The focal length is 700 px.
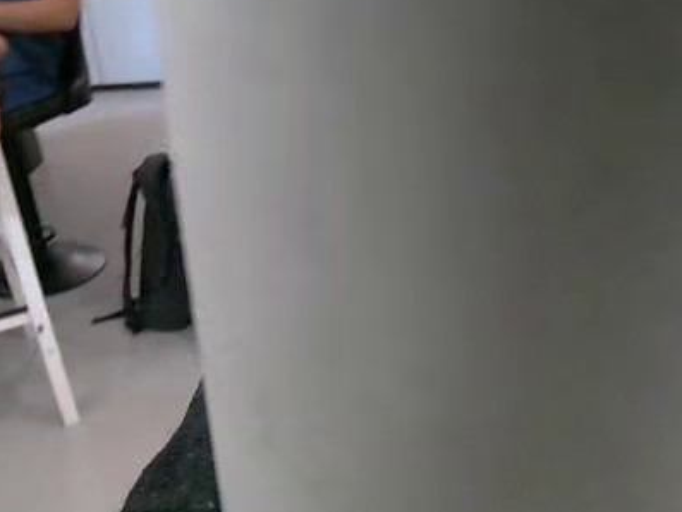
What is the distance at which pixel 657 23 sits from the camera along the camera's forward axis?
0.140 feet

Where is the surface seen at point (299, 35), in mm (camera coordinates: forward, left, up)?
(49, 3, 16)

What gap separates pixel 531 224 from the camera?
47 mm

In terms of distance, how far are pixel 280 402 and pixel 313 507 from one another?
0.033 feet

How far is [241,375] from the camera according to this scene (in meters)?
0.065

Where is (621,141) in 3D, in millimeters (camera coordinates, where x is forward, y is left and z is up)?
(45, -18, 7)

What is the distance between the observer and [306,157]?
52 mm

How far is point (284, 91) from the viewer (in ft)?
0.170

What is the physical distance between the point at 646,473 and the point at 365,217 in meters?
0.030

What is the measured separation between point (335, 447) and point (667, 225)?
0.032m

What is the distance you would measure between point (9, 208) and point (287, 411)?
1.239m

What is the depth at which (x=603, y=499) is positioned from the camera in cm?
5.5

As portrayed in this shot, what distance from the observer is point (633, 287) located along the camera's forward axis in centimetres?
4.8

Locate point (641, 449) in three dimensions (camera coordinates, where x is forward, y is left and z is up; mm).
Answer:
(53, -23, -15)

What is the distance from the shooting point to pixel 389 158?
49 mm

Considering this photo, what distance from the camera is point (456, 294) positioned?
2.01 inches
